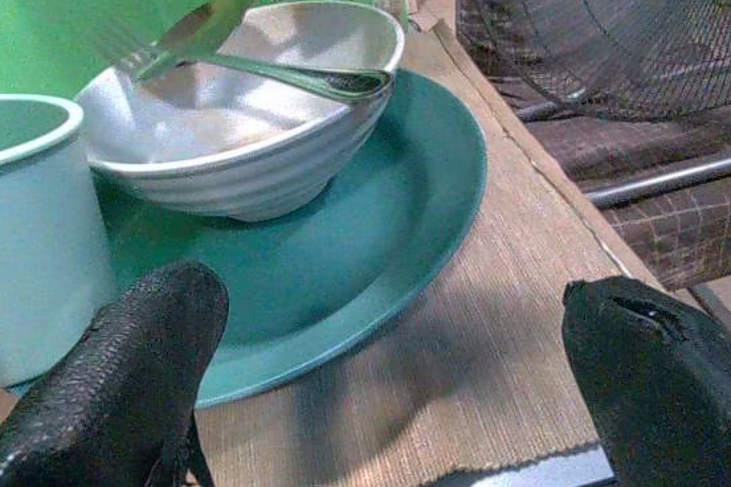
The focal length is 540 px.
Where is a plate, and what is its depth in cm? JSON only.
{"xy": [314, 275], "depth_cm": 22.0}
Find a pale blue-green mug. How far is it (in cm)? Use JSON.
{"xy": [15, 258], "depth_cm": 15.1}
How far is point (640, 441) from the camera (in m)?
0.08
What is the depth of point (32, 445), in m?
0.05
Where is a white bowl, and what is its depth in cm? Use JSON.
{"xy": [205, 140], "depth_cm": 27.7}
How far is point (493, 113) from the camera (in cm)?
28.9
